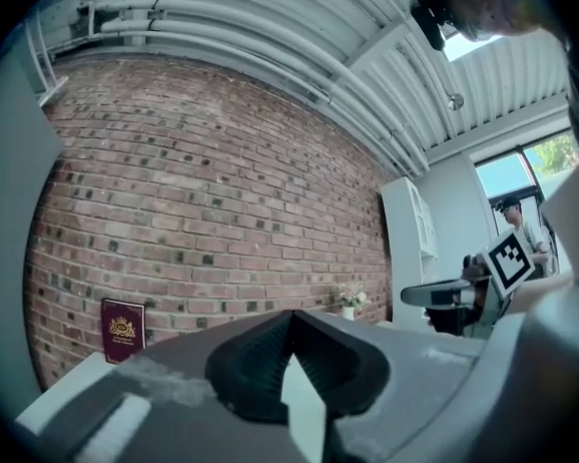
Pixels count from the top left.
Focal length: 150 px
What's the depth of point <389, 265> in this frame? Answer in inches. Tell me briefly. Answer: 46.6 inches or so.
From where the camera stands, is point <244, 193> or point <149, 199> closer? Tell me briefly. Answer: I'd say point <149, 199>.
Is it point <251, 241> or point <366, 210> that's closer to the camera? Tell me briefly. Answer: Point <251, 241> is the nearer one.
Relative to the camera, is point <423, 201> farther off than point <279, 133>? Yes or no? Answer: Yes
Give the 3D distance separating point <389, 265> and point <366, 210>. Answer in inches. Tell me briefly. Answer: It's about 21.0 inches.
